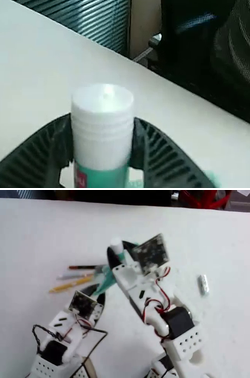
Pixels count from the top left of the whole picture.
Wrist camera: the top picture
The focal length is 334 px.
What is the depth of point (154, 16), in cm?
124.5
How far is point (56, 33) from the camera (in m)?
0.617
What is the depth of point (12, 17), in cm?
64.0
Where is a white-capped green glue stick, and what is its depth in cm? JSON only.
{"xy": [101, 156], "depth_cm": 12.5}
